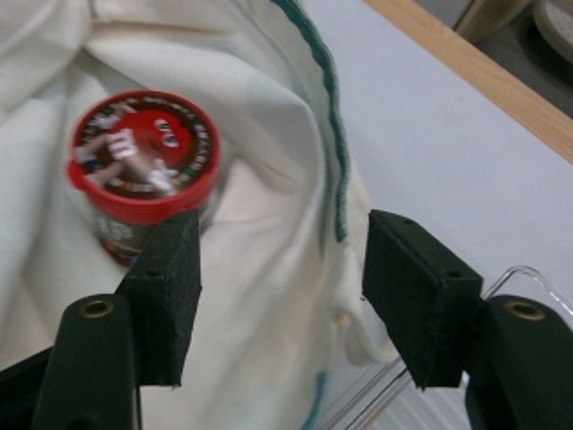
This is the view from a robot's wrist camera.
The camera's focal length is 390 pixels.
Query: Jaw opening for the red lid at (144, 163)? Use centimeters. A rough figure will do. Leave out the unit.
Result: 6
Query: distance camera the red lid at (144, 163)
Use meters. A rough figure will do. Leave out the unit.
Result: 0.16
